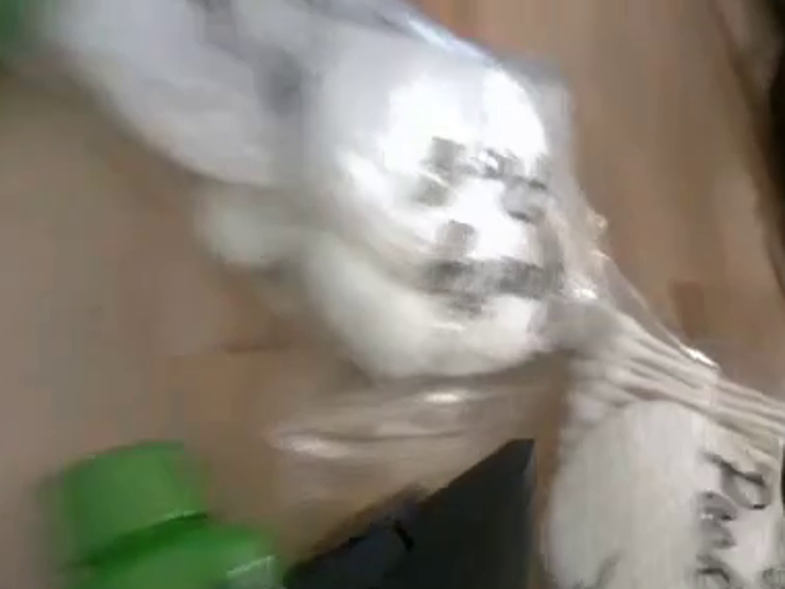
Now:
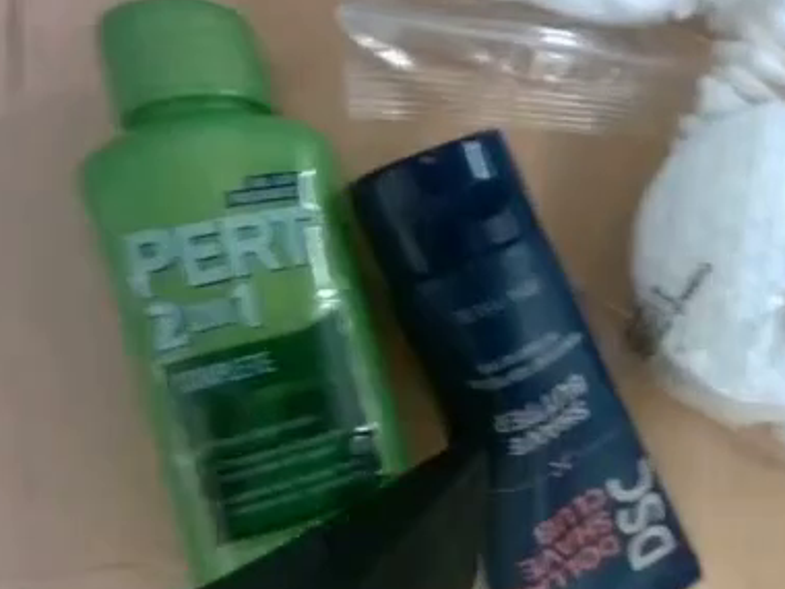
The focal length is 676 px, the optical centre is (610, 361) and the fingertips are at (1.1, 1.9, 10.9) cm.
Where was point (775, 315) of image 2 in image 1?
[678, 580]
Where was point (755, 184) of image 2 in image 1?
[634, 474]
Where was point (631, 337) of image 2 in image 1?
out of view
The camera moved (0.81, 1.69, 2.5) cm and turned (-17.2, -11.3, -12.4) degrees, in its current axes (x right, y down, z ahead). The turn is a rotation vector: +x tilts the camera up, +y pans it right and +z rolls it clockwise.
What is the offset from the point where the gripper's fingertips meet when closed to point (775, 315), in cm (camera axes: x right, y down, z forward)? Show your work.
In image 1: (678, 580)
Lens distortion: small
With the camera's turn undone = (678, 580) rotated by (17.2, 11.3, 12.4) degrees = (783, 398)
Parallax in y = 398 - 315 = 83 px
Pixels from centre = 398 - 361 = 37 px
Depth = (focal length * move down - pixels from centre * move ahead) / parallax = (676 * 1.69 - 37 * 2.5) / 83 = (1142.44 - 92.5) / 83 = 1049.94 / 83 = 12.6 cm
Right of the camera = (x - centre x) * depth / focal length = (775 - 610) * 12.6 / 676 = 3.1 cm
Down from the camera = (y - centre y) * depth / focal length = (315 - 361) * 12.6 / 676 = -0.9 cm
From the fingertips = (right, down, depth) - fingertips = (3.1, -0.9, 12.6) - (1.1, 1.9, 10.9) = (2.0, -2.8, 1.7) cm
Would closing now pinch that exact spot? no
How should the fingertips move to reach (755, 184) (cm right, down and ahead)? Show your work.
In image 1: (634, 474)
Lens distortion: small
With the camera's turn undone = (634, 474) rotated by (17.2, 11.3, 12.4) degrees = (766, 288)
Parallax in y = 288 - 184 = 104 px
Pixels from centre = 288 - 361 = -73 px
Depth = (focal length * move down - pixels from centre * move ahead) / parallax = (676 * 1.69 - (-73) * 2.5) / 104 = (1142.44 - (-182.5)) / 104 = 1324.94 / 104 = 12.7 cm
Right of the camera = (x - centre x) * depth / focal length = (755 - 610) * 12.7 / 676 = 2.7 cm
Down from the camera = (y - centre y) * depth / focal length = (184 - 361) * 12.7 / 676 = -3.3 cm
From the fingertips = (right, down, depth) - fingertips = (2.7, -3.3, 12.7) - (1.1, 1.9, 10.9) = (1.6, -5.2, 1.8) cm
Would closing now pinch that exact spot? no
